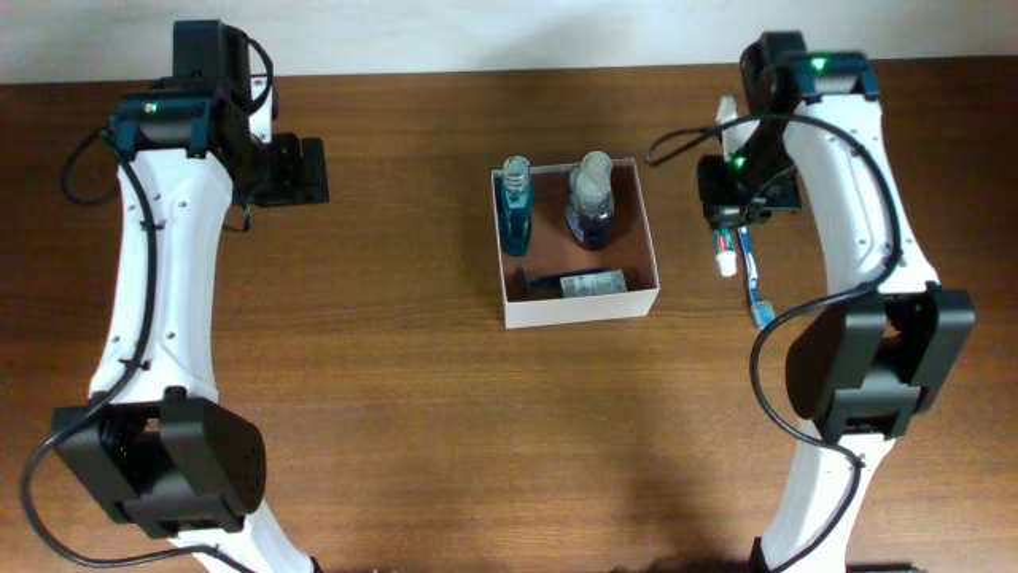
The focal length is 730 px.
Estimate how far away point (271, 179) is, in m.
0.689
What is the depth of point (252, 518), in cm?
54.7
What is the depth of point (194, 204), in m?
0.496
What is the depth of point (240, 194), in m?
0.670
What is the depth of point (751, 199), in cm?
75.0
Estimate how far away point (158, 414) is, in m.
0.472
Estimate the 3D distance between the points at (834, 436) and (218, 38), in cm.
58.2
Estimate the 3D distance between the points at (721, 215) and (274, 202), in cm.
45.5
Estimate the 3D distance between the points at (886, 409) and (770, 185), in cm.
26.1
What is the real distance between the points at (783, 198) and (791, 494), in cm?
30.6
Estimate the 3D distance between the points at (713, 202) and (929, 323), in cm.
26.8
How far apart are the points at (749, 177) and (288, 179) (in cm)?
45.4
